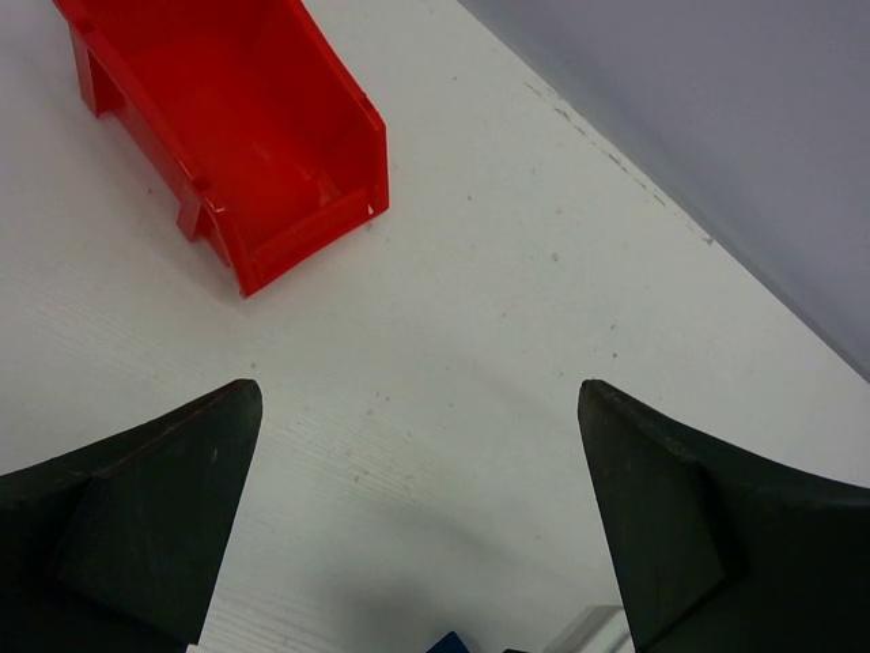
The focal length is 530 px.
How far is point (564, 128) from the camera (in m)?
0.514
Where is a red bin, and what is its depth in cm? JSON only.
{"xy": [307, 225], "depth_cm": 32.2}
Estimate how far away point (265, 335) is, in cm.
34.1
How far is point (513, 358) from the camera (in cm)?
43.7
